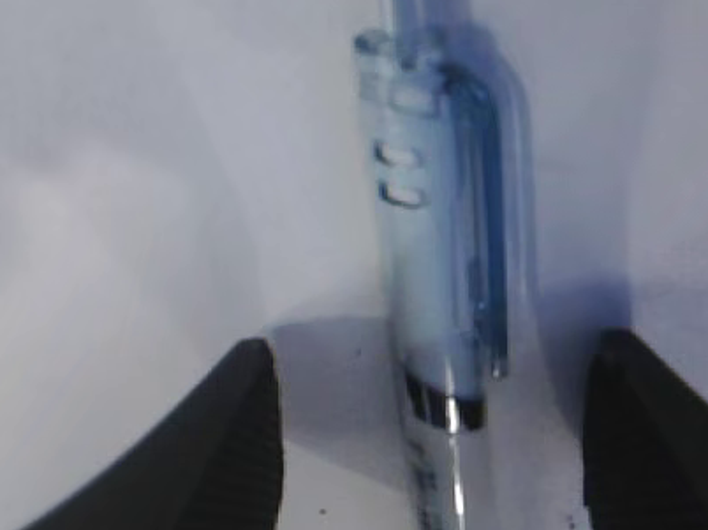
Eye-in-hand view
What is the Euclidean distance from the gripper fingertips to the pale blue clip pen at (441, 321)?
About 1.6 centimetres.

